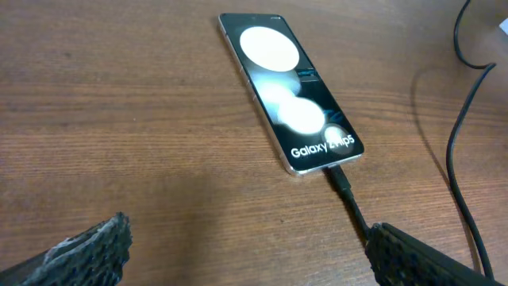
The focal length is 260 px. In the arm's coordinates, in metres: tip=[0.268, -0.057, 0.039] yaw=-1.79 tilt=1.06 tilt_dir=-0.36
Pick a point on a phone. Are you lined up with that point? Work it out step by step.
Phone: at (313, 134)
Spot straight below the gripper: (228, 258)
Error right in the picture ~ 0.057 m
Error up in the picture ~ 0.089 m
Picture right, in the arm's axes = (cos(yaw), sin(yaw)) = (cos(-1.79), sin(-1.79)) = (-0.217, -0.976)
Picture up, in the arm's axes = (-sin(yaw), cos(yaw)) = (0.976, -0.217)
Move = error right * picture right + error up * picture up = 0.057 * (-0.217, -0.976) + 0.089 * (0.976, -0.217) = (0.074, -0.075) m
New position = tip + move = (0.268, -0.057) + (0.074, -0.075) = (0.342, -0.132) m
Distance to move = sqrt(0.074**2 + (-0.075)**2) = 0.105 m
Lined up (within 0.02 m)? 0.105 >= 0.02, so no
